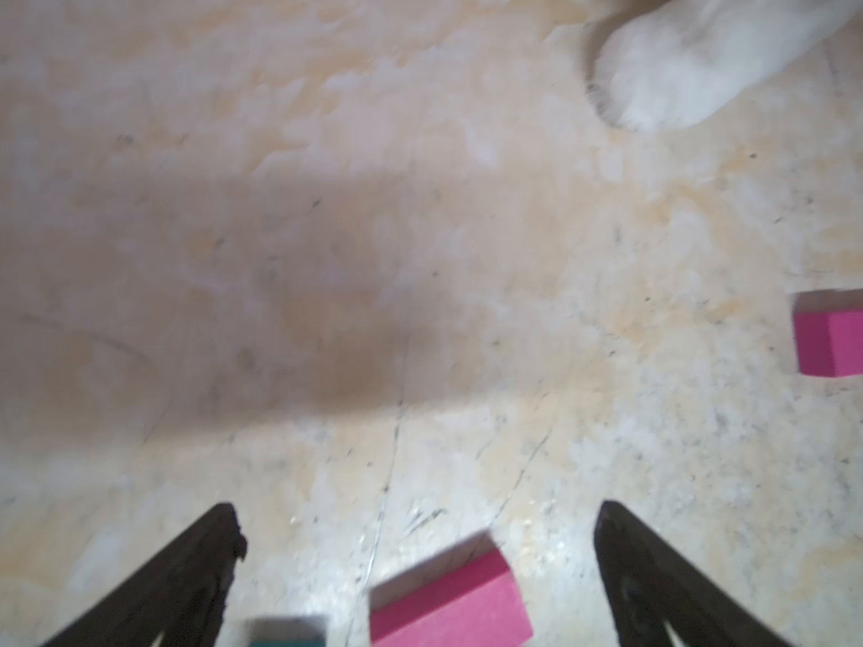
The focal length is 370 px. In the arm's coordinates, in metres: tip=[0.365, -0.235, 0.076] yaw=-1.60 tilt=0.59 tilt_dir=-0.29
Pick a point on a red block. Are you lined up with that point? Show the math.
Red block: at (469, 611)
Where the gripper would land: (386, 454)
Offset right in the image ~ 0.032 m
Offset up in the image ~ -0.054 m
Image right, in the arm's axes = (cos(yaw), sin(yaw)) = (cos(-1.60), sin(-1.60)) = (-0.029, -1.000)
Image up, in the arm's axes = (-sin(yaw), cos(yaw)) = (1.000, -0.029)
Move = offset right * image right + offset up * image up = 0.032 * (-0.029, -1.000) + (-0.054) * (1.000, -0.029) = (-0.055, -0.030) m
New position = tip + move = (0.365, -0.235) + (-0.055, -0.030) = (0.310, -0.265) m
Distance to move = sqrt((-0.055)**2 + (-0.030)**2) = 0.063 m
Lined up (within 0.02 m)? 0.063 >= 0.02, so no
